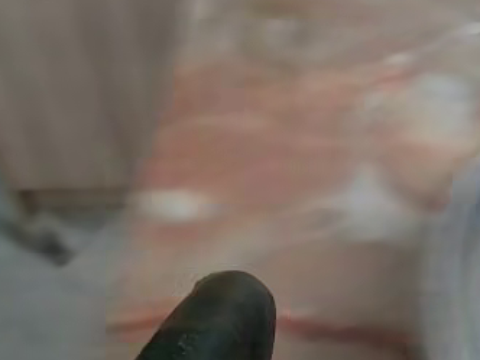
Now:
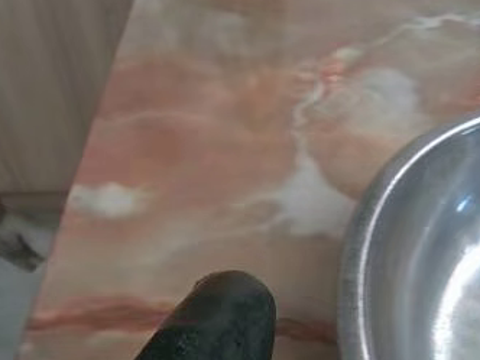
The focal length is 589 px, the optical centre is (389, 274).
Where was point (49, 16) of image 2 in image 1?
[85, 17]
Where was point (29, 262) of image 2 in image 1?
[60, 258]
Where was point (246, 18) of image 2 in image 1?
[297, 23]
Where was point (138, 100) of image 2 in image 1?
[197, 105]
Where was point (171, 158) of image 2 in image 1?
[233, 163]
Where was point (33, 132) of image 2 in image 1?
[67, 131]
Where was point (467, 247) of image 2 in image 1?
out of view
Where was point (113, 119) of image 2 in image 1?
[175, 124]
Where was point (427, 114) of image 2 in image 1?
out of view
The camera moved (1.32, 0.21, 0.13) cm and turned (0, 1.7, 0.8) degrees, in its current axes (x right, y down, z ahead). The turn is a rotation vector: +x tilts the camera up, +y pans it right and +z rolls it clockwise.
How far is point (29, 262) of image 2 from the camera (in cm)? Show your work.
In image 1: (60, 258)
Lens distortion: small
Without the rotation = (60, 258) rotated by (0, -1.7, -0.8) degrees = (36, 263)
Parallax in x = 36 − 29 = 7 px, too small to triangulate
Estimated depth ≈ 110.4 cm
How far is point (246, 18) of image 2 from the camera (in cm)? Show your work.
In image 1: (297, 23)
Lens distortion: small
Without the rotation = (297, 23) rotated by (0, -1.7, -0.8) degrees = (275, 23)
Parallax in x = 275 − 246 = 29 px
Pixels from centre = 275 − 389 = -114 px
Depth = (focal length × move right − pixels from centre × move ahead) / parallax = (589 × 1.32 − (-114) × 0.13) / 29 = (777.48 − (-14.82)) / 29 = 792.3 / 29 = 27.3 cm
